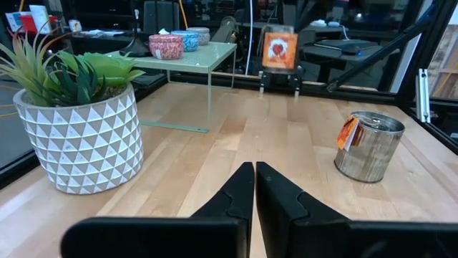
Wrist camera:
**Question:** Assuming the orange label at pixel column 347, row 132 stays put, should the blue patterned round candle at pixel column 189, row 36 be carried down or up in the picture to reach it? Format: JSON
**Answer:** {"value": "down"}

**Question:** Is the pink speckled round candle at pixel column 166, row 44 positioned on the right or on the left of the orange label at pixel column 347, row 132, as seen in the image? Format: JSON
**Answer:** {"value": "left"}

**Question:** The blue patterned round candle at pixel column 189, row 36 is staying where it is; to get the orange label at pixel column 347, row 132 there, must it go farther from the camera or closer to it? Format: JSON
**Answer:** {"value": "farther"}

**Question:** Toward the orange label at pixel column 347, row 132: must the blue patterned round candle at pixel column 189, row 36 shift left or right in the frame? Format: JSON
**Answer:** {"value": "right"}

**Question:** What vertical direction in the picture is the pink speckled round candle at pixel column 166, row 44 from the orange label at pixel column 347, row 132, up or down? Format: JSON
**Answer:** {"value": "up"}

